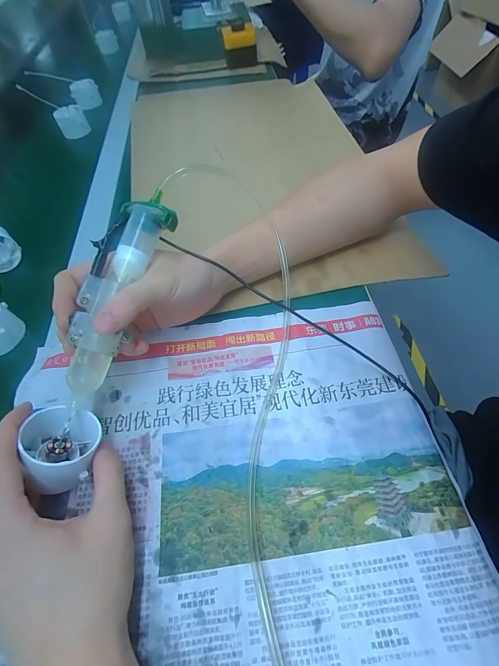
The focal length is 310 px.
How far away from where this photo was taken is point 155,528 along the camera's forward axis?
0.716 feet

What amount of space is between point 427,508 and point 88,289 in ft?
0.959

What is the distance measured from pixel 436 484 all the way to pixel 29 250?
1.739 m

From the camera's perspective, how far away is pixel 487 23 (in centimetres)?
147.9

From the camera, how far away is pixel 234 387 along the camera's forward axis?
0.900ft

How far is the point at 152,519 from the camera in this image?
22.1cm

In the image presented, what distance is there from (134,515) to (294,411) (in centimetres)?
14.3

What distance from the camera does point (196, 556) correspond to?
20.8 centimetres

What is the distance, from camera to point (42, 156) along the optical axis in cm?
128.4

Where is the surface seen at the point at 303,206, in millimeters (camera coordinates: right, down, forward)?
(56, -131, 318)

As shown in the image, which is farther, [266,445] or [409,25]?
[409,25]

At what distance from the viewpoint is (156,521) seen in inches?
8.68

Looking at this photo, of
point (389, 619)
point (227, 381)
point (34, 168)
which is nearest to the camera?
point (389, 619)

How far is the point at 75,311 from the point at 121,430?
104 mm

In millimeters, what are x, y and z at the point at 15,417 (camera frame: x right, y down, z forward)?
(-161, 58, 210)

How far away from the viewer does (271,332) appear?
306 mm

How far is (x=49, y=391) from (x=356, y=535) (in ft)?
0.905

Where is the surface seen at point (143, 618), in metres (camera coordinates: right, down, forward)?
(-0.066, 0.178, 0.191)

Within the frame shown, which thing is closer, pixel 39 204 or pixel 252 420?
pixel 252 420

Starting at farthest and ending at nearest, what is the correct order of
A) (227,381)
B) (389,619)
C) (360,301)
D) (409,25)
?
1. (409,25)
2. (360,301)
3. (227,381)
4. (389,619)

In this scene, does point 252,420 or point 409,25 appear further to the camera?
point 409,25

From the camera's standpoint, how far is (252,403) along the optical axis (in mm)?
267

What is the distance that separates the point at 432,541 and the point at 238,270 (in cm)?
25.8
